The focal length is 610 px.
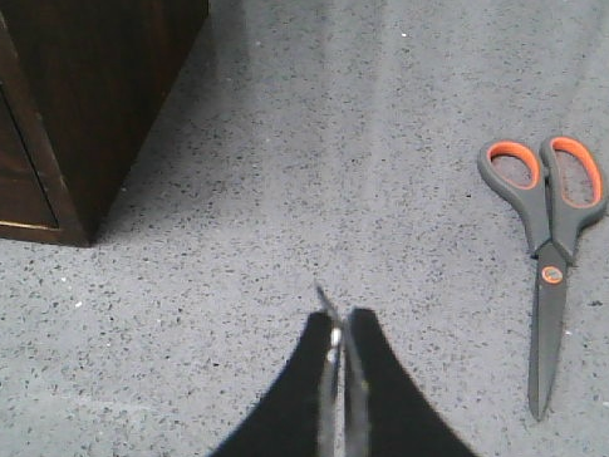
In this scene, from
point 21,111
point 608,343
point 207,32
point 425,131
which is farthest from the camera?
point 207,32

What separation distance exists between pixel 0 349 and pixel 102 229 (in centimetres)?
8.0

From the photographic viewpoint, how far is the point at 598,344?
0.312 metres

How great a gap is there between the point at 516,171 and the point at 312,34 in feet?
0.667

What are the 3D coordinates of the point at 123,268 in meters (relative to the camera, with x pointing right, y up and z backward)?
(-0.097, -0.021, -0.342)

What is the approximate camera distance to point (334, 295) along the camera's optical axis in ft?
1.086

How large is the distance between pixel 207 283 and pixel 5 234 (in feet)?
0.372

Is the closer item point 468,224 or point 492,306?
point 492,306

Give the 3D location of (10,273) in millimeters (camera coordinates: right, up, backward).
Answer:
(-154, -23, -339)

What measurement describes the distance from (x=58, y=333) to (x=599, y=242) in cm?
29.9

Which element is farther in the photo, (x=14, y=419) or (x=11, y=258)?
(x=11, y=258)

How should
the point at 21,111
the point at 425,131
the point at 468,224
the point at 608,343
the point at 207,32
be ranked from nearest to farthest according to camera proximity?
the point at 21,111, the point at 608,343, the point at 468,224, the point at 425,131, the point at 207,32

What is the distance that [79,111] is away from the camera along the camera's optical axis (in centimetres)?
31.1

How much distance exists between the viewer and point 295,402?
0.274 feet

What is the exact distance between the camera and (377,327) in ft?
0.343

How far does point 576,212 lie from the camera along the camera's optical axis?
35.6 cm

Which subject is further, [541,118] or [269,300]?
[541,118]

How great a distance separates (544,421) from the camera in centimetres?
28.7

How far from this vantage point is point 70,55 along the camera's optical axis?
0.960 ft

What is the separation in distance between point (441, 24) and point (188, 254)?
0.985 feet

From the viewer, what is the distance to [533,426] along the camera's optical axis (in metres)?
0.286

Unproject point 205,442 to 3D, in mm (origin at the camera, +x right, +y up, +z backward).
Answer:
(-43, -94, -283)

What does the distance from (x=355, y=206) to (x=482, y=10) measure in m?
0.259
